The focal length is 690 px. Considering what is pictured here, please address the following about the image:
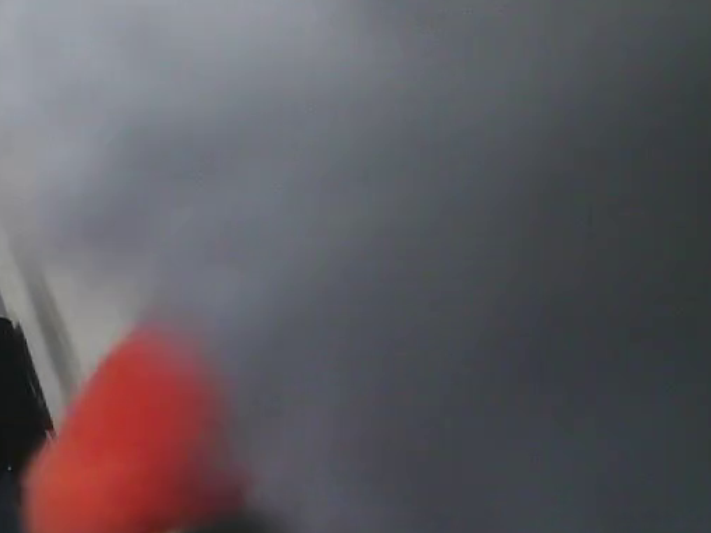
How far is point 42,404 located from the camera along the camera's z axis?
0.39 m

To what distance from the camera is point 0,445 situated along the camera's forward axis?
362 mm

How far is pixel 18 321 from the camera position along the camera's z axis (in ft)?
1.40

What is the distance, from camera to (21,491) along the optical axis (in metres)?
0.35

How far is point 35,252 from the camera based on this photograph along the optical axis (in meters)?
0.42

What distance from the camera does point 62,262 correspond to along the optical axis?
1.303ft

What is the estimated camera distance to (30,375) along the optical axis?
40.0cm
